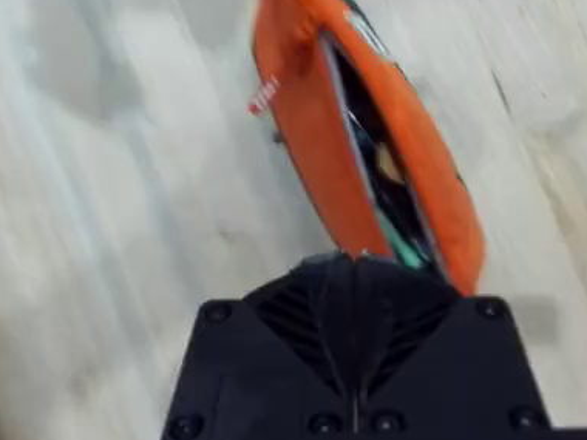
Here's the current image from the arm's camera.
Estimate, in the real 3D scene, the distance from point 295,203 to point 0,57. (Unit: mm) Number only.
229
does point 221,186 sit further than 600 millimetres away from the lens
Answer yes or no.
no
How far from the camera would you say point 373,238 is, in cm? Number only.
30.0
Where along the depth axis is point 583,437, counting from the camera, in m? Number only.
0.098
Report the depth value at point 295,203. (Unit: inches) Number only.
15.1
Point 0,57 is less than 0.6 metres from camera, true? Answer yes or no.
yes
